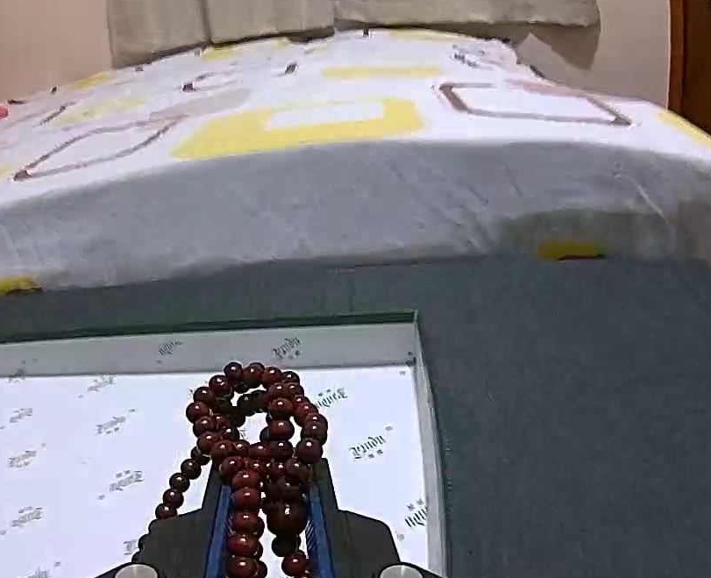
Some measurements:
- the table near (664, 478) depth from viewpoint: 23.5 cm
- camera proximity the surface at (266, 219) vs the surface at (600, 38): The surface at (266, 219)
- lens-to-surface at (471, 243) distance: 48.2 cm
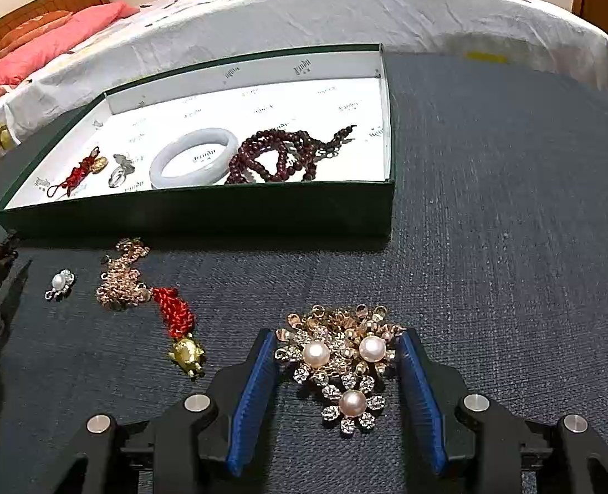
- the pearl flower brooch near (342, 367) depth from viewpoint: 11.8 cm
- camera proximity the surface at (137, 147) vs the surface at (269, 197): The surface at (269, 197)
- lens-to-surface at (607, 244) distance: 14.0 cm
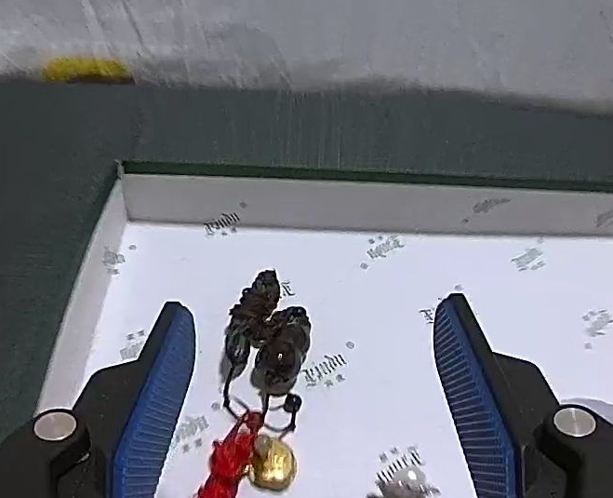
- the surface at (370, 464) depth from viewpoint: 19.5 cm
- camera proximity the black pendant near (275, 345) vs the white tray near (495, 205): The black pendant
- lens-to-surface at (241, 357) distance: 22.1 cm
